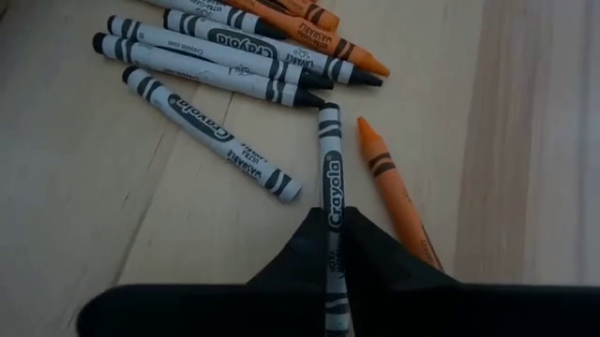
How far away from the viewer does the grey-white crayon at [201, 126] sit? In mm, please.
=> 112 mm
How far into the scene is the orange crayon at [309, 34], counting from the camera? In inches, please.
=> 4.9 in
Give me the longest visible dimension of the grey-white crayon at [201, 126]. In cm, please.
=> 8.1 cm
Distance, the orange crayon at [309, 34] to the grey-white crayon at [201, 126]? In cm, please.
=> 5.8 cm
